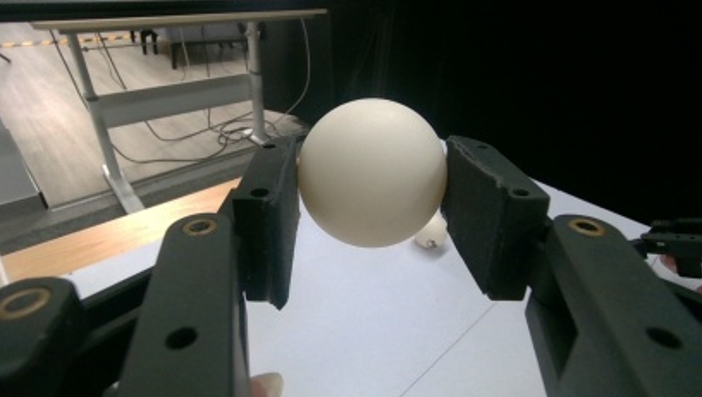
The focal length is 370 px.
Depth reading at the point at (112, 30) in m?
1.05 m

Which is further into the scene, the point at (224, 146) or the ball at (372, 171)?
the point at (224, 146)

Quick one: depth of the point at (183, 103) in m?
1.83 m

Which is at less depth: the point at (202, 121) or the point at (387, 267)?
the point at (387, 267)

